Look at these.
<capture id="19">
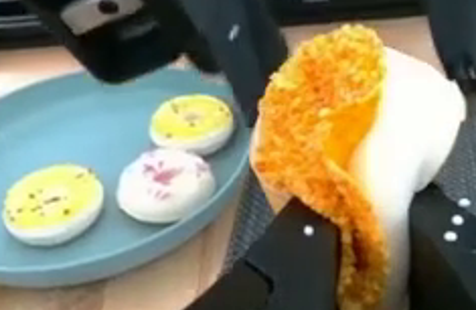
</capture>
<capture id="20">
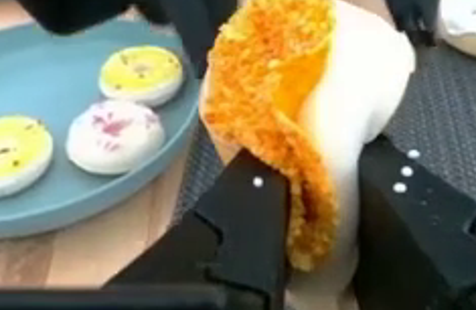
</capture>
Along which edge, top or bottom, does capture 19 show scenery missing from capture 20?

top

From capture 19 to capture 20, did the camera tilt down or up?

down

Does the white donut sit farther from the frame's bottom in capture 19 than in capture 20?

no

